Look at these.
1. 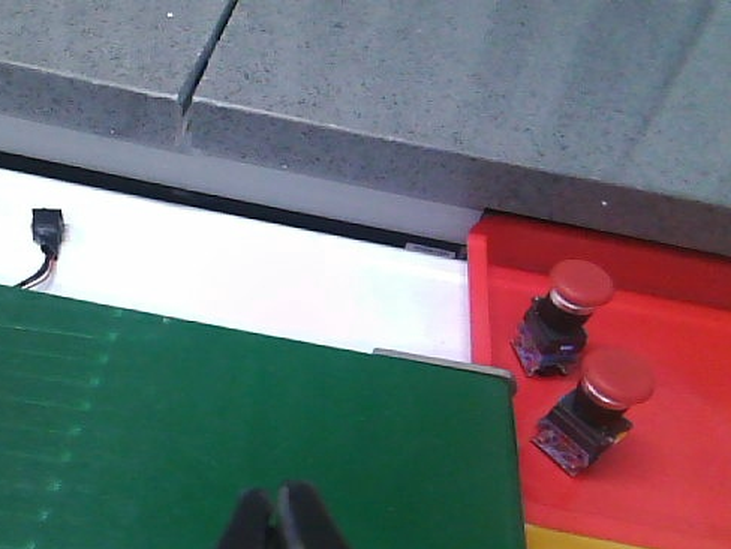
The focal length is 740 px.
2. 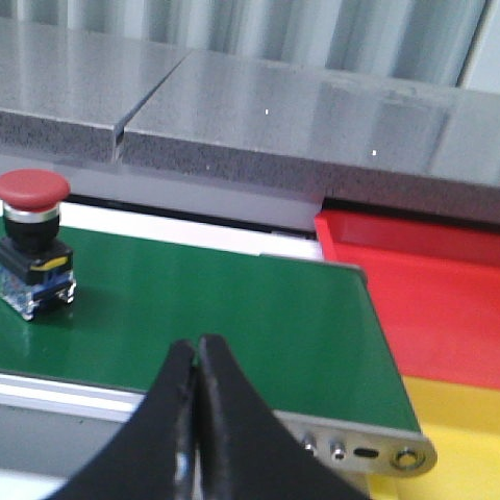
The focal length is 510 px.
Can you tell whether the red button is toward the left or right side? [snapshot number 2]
Left
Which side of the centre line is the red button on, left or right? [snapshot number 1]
Right
